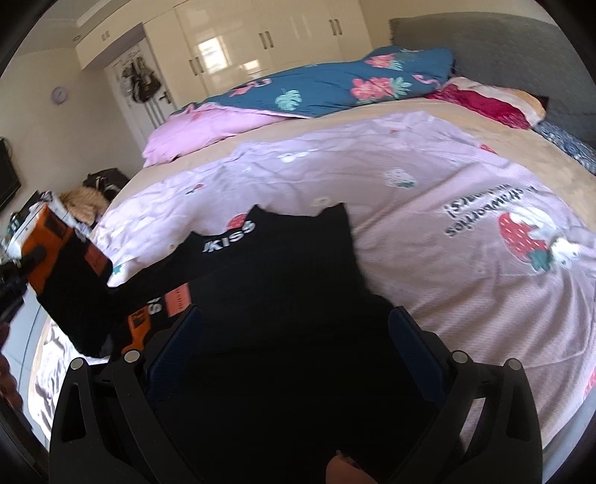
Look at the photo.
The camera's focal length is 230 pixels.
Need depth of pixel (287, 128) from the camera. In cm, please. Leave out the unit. 83.1
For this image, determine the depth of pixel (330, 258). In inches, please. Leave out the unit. 10.4
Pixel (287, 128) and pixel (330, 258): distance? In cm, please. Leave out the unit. 74.9
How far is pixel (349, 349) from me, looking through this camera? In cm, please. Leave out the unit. 18.1
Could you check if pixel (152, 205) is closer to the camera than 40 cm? no
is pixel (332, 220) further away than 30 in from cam no
